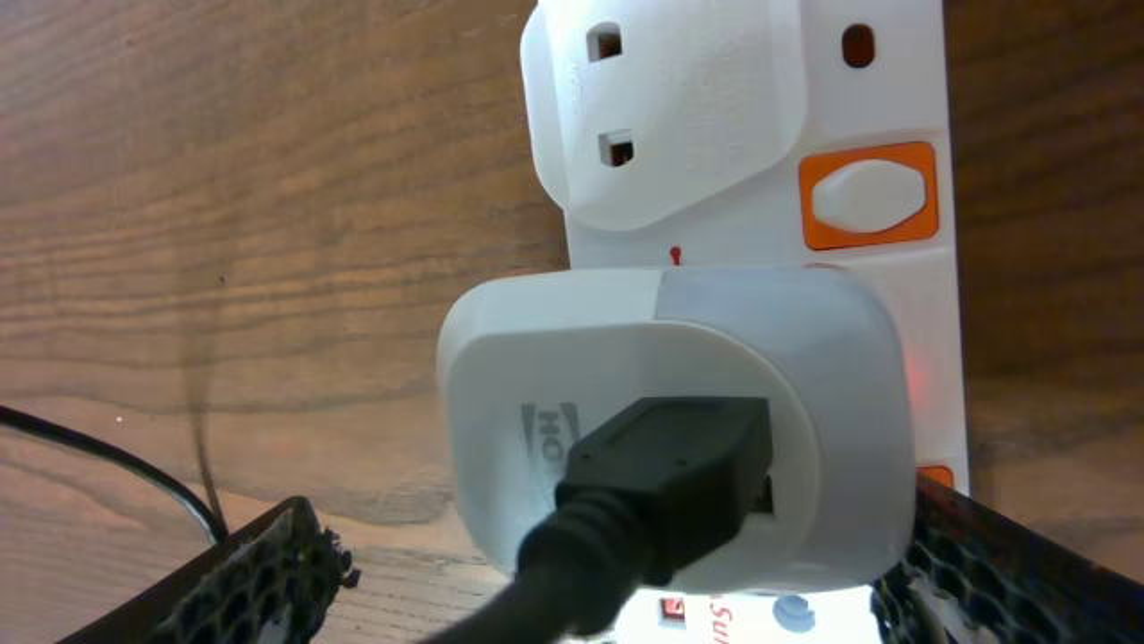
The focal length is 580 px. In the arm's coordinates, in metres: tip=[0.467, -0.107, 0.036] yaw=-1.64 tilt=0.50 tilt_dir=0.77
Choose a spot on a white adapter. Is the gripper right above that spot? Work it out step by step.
White adapter: pixel (569, 342)
Where the gripper would land: (565, 532)
Offset right in the picture ≈ 0.006 m
Offset up in the picture ≈ 0.033 m
Picture right, in the arm's axes = (cos(yaw), sin(yaw)) = (cos(-1.64), sin(-1.64)) = (-0.069, -0.998)
Picture up, in the arm's axes = (-sin(yaw), cos(yaw)) = (0.998, -0.069)
Move = offset right * picture right + offset up * picture up = 0.006 * (-0.069, -0.998) + 0.033 * (0.998, -0.069) = (0.033, -0.008) m
Target = tip + move = (0.467, -0.107) + (0.033, -0.008) = (0.500, -0.115) m
Length of the move = sqrt(0.033^2 + (-0.008)^2) = 0.034 m
Lined up (within 0.02 m)? 0.034 >= 0.02, so no
